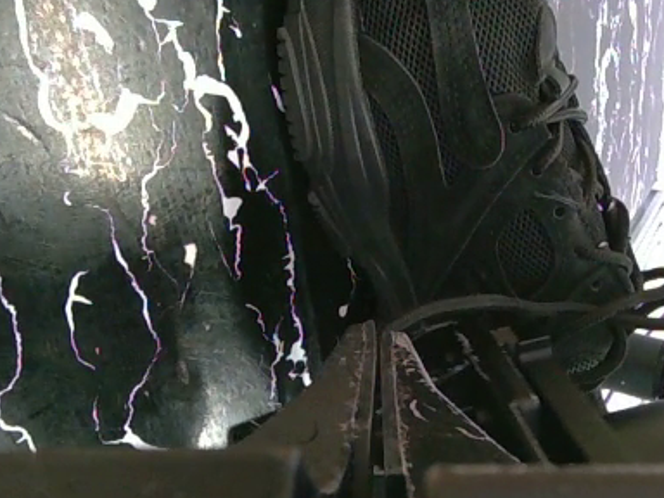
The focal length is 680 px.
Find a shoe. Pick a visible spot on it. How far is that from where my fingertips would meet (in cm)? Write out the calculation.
Where the fingertips would meet: pixel (382, 344), depth ≈ 14.9 cm
Shoe: pixel (441, 137), depth ≈ 20.9 cm
Forward = object depth - fingertip depth = 20.9 - 14.9 = 6.0 cm
Right of the fingertips ≈ 1.7 cm
Down from the fingertips ≈ -5.6 cm
Total distance = sqrt(forward^2 + right^2 + down^2) = sqrt(6.0^2 + 1.7^2 + (-5.6)^2) = 8.4 cm
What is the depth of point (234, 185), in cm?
21.2
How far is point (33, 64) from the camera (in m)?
0.151
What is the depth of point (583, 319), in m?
0.226
